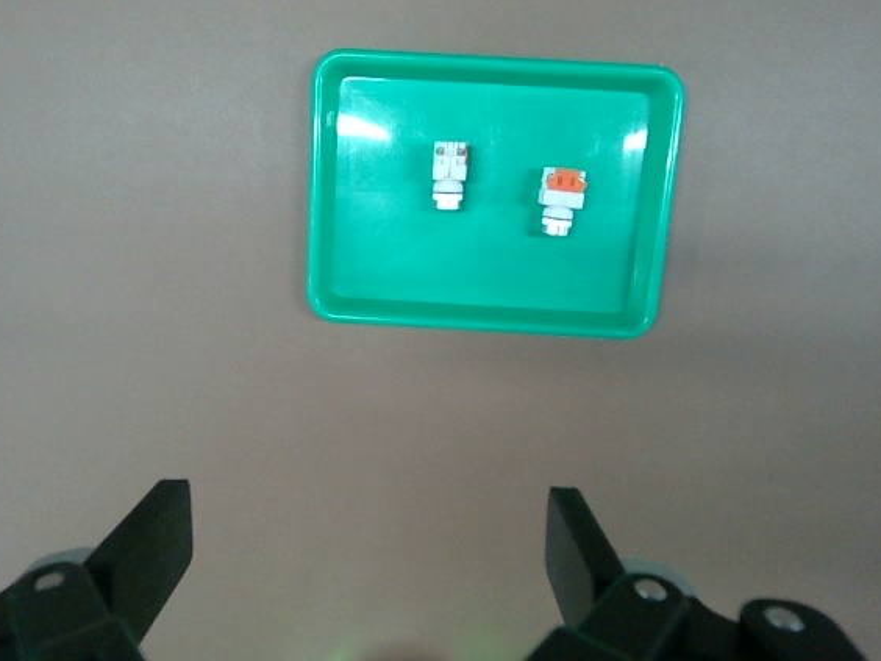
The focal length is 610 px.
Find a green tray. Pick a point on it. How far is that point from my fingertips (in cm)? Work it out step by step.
Where the fingertips would meet: at (369, 521), depth ≈ 16.4 cm
Green tray: at (394, 261), depth ≈ 60.1 cm
Ahead = object depth - fingertip depth = 60.1 - 16.4 = 43.7 cm
Right of the fingertips ≈ -0.3 cm
Down from the fingertips ≈ -9.3 cm
Total distance = √(ahead² + right² + down²) = √(43.7² + (-0.3)² + (-9.3)²) = 44.7 cm
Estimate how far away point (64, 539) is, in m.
0.669
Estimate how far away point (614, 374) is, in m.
0.619
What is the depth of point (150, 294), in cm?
61.3
